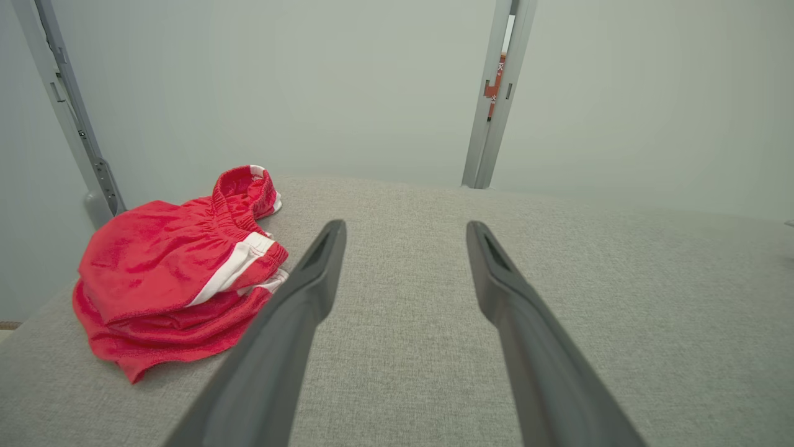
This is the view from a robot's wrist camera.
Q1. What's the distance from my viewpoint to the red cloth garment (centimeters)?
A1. 21.4

